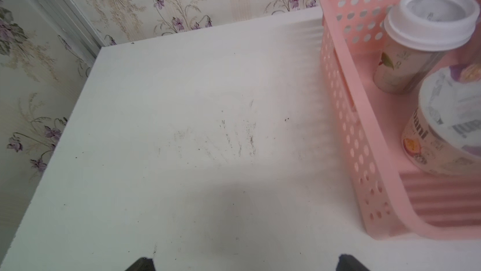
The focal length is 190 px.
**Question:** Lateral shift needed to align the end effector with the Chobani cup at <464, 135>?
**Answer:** Right 6.5in

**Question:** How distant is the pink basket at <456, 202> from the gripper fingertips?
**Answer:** 8.3in

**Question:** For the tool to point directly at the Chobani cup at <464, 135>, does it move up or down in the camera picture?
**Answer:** Up

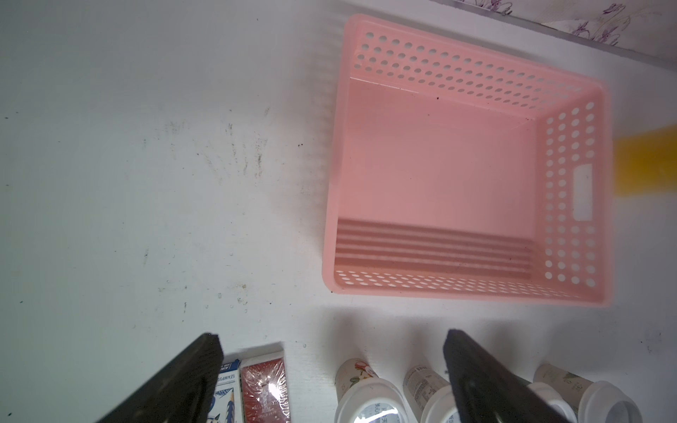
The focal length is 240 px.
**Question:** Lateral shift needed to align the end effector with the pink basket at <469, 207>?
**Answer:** Right 7.5in

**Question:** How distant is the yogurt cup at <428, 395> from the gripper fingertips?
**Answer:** 9.4in

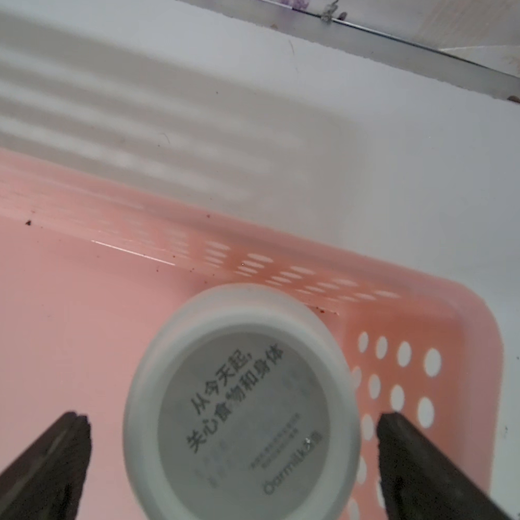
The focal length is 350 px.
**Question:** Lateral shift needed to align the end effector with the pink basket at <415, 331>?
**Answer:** Right 2.6in

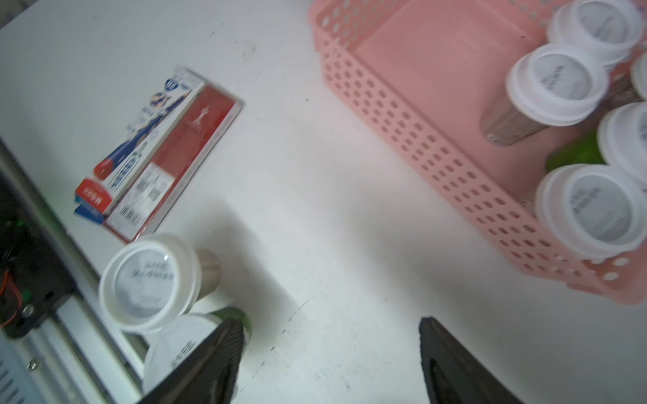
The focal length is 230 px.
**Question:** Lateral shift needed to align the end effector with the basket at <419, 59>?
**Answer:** Right 4.7in

